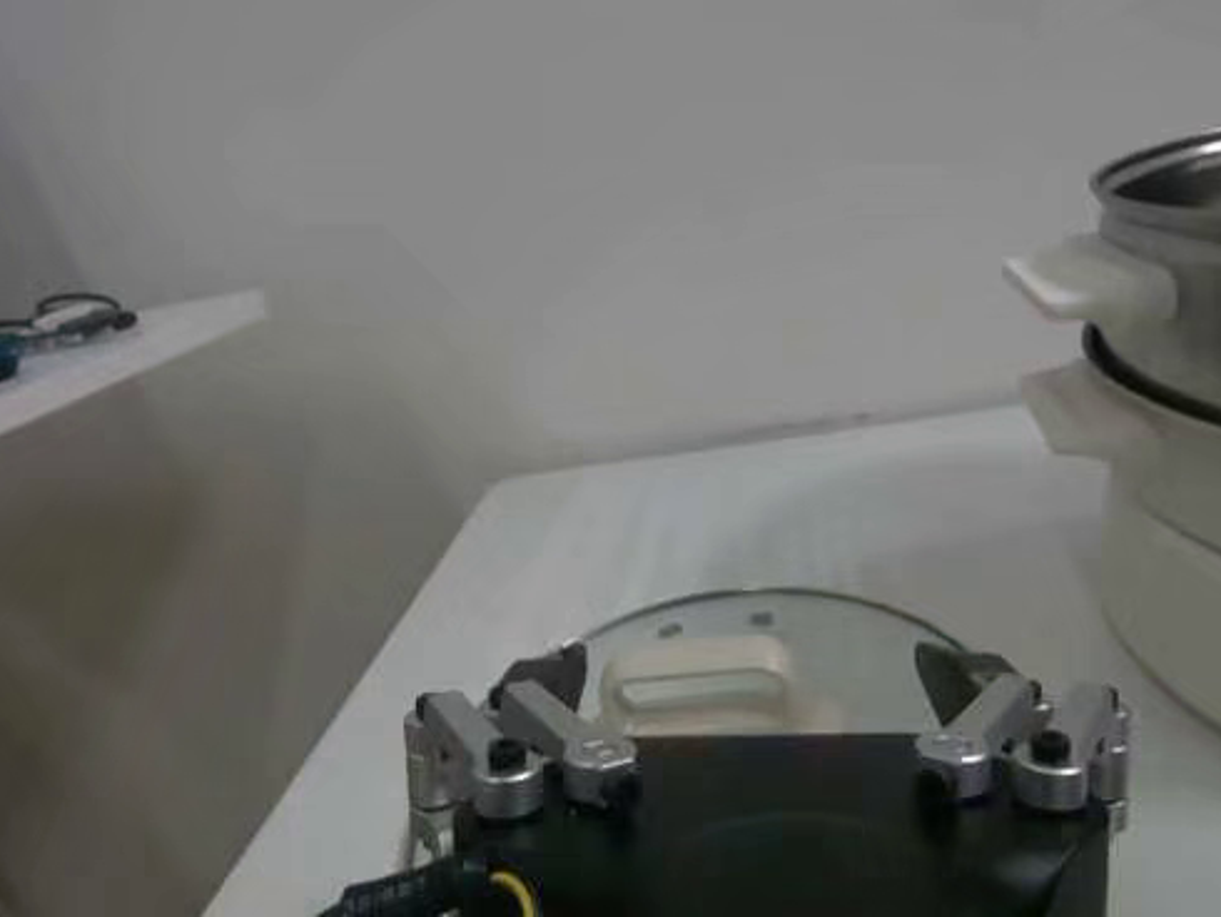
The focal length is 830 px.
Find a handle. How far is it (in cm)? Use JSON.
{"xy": [1082, 277], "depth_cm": 32.0}
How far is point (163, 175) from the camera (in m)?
0.705
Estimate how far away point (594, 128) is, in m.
0.658
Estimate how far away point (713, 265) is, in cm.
69.4
